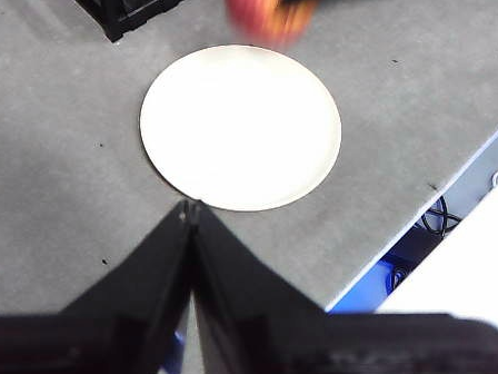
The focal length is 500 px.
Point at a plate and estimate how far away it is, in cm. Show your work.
Position in the image: (240, 127)
Endpoints: (139, 128), (341, 128)
Apparent size = 341 − 139 = 202 px
True size ≈ 20.3 cm
Depth = focal length × true size / apparent size = 500 × 20.3 / 202 = 50.2 cm
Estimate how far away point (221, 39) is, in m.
0.60
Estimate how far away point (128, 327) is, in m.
0.06
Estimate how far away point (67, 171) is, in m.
0.50
